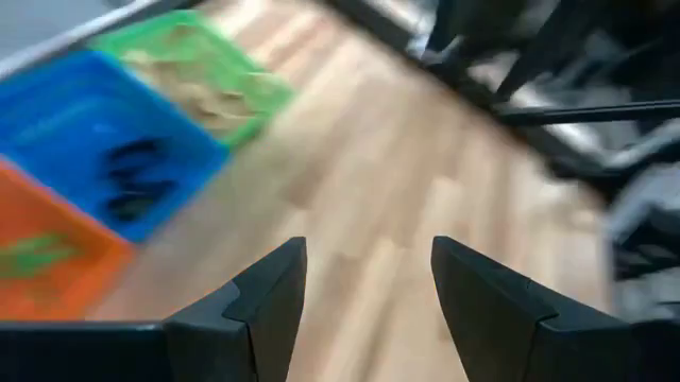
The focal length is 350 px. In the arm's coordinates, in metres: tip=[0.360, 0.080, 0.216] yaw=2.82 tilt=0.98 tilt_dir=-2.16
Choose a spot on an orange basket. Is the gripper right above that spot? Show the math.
Orange basket: at (53, 295)
Where the gripper would land: (255, 357)
Gap right in the picture ~ -0.154 m
Gap up in the picture ~ 0.032 m
Picture right, in the arm's axes = (cos(yaw), sin(yaw)) = (cos(2.82), sin(2.82)) = (-0.949, 0.316)
Picture up, in the arm's axes = (-sin(yaw), cos(yaw)) = (-0.316, -0.949)
Move = gap right * picture right + gap up * picture up = -0.154 * (-0.949, 0.316) + 0.032 * (-0.316, -0.949) = (0.136, -0.079) m
Goal = tip + move = (0.360, 0.080) + (0.136, -0.079) = (0.496, 0.001) m
Distance to move = sqrt(0.136**2 + (-0.079)**2) = 0.157 m
Lined up (within 0.02 m)? 0.157 >= 0.02, so no
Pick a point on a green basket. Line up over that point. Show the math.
Green basket: at (230, 68)
Where the gripper would land: (255, 357)
Gap right in the picture ~ -0.076 m
Gap up in the picture ~ 0.291 m
Picture right, in the arm's axes = (cos(yaw), sin(yaw)) = (cos(2.82), sin(2.82)) = (-0.949, 0.316)
Picture up, in the arm's axes = (-sin(yaw), cos(yaw)) = (-0.316, -0.949)
Move = gap right * picture right + gap up * picture up = -0.076 * (-0.949, 0.316) + 0.291 * (-0.316, -0.949) = (-0.020, -0.300) m
Goal = tip + move = (0.360, 0.080) + (-0.020, -0.300) = (0.340, -0.220) m
Distance to move = sqrt((-0.020)**2 + (-0.300)**2) = 0.301 m
Lined up to begin with (within 0.02 m)? 0.301 >= 0.02, so no
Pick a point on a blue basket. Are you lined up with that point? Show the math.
Blue basket: at (79, 107)
Where the gripper would land: (255, 357)
Gap right in the picture ~ -0.192 m
Gap up in the picture ~ 0.193 m
Picture right, in the arm's axes = (cos(yaw), sin(yaw)) = (cos(2.82), sin(2.82)) = (-0.949, 0.316)
Picture up, in the arm's axes = (-sin(yaw), cos(yaw)) = (-0.316, -0.949)
Move = gap right * picture right + gap up * picture up = -0.192 * (-0.949, 0.316) + 0.193 * (-0.316, -0.949) = (0.121, -0.244) m
Goal = tip + move = (0.360, 0.080) + (0.121, -0.244) = (0.481, -0.164) m
Distance to move = sqrt(0.121**2 + (-0.244)**2) = 0.272 m
Lined up (within 0.02 m)? 0.272 >= 0.02, so no
